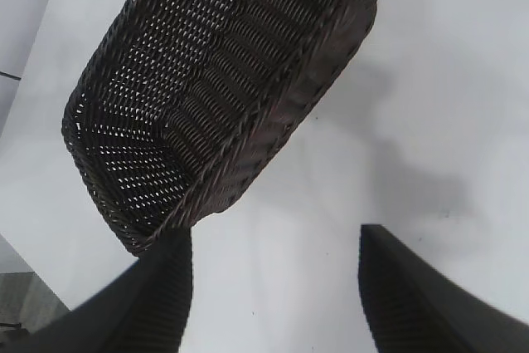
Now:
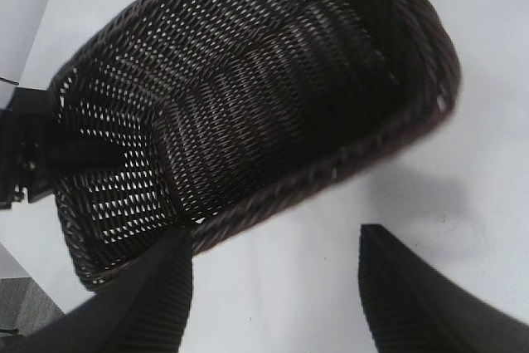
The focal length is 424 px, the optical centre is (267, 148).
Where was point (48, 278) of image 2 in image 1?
[51, 273]
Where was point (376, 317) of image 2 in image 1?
on the gripper
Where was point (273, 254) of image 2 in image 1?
[275, 250]
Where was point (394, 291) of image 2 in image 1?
on the gripper
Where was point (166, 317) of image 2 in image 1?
on the gripper
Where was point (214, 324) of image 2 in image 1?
[216, 319]
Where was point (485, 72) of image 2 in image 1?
[489, 68]
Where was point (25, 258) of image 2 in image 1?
[28, 253]
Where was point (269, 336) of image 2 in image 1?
[270, 331]
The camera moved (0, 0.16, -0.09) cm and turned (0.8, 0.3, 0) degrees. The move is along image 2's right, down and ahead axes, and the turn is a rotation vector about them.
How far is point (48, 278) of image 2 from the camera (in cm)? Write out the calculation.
In image 1: (51, 273)
Lens distortion: small
Corrected for the turn = (51, 273) rotated by (-0.8, -0.3, 0) degrees = (47, 280)
Shift in y = 280 - 278 = 2 px, too small to triangulate
Estimated depth ≈ 50.1 cm
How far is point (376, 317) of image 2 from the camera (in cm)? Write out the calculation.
In image 1: it moves with the camera, so can't triangulate
Estimated depth ≈ 10.7 cm
